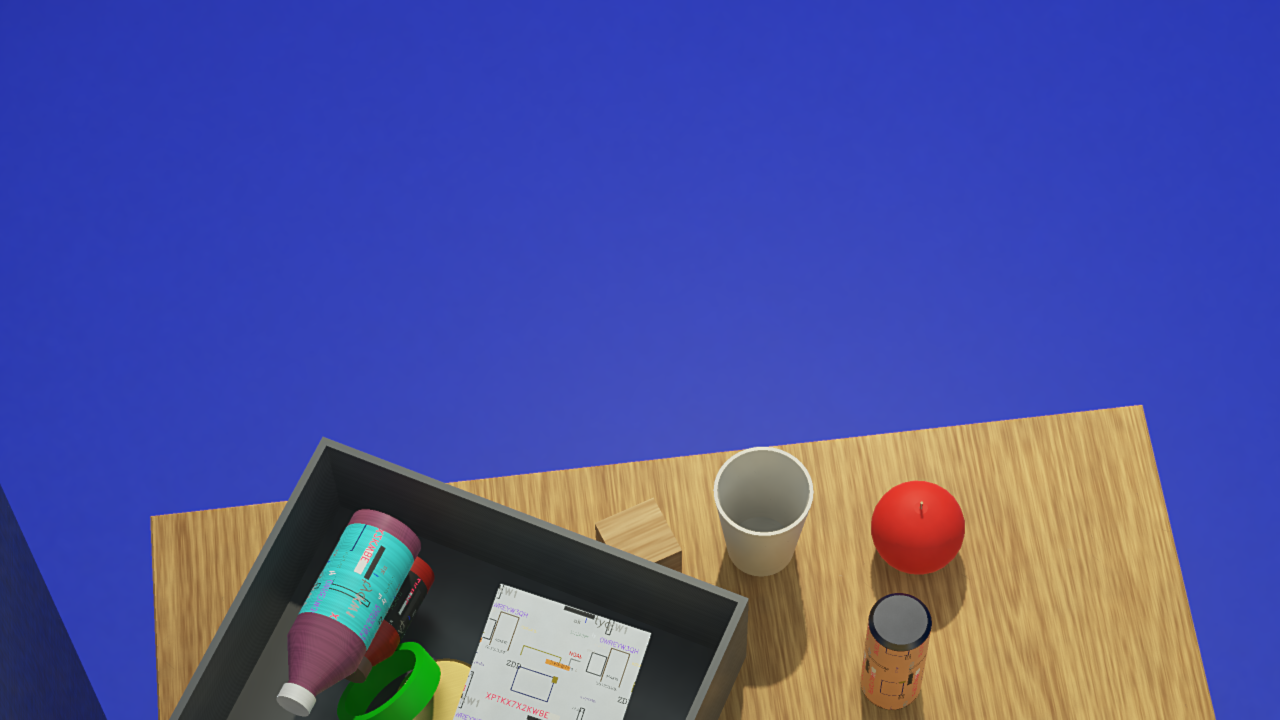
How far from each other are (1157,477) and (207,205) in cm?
158.6

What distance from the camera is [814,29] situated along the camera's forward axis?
391.0 cm

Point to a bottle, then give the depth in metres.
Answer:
[346, 606], 2.405 metres

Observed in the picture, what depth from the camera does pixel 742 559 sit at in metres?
2.551

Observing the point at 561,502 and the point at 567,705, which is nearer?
the point at 567,705

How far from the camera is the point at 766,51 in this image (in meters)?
3.893

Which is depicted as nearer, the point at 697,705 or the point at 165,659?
the point at 697,705

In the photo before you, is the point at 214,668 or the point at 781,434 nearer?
the point at 214,668

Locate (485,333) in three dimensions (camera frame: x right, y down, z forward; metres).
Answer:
(-0.197, -0.034, 3.683)

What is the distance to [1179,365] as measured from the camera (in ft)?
11.960

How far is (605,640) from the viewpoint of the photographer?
7.962 ft

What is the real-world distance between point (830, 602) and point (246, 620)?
20.22 inches

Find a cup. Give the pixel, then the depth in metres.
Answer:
(762, 508), 2.593 metres

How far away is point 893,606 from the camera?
2416 millimetres

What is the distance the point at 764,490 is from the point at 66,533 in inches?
50.38

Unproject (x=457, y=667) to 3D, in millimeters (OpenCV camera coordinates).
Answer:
(-158, 265, 2499)

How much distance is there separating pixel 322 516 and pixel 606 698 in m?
0.335

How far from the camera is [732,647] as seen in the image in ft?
8.023

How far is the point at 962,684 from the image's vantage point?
2.525 m
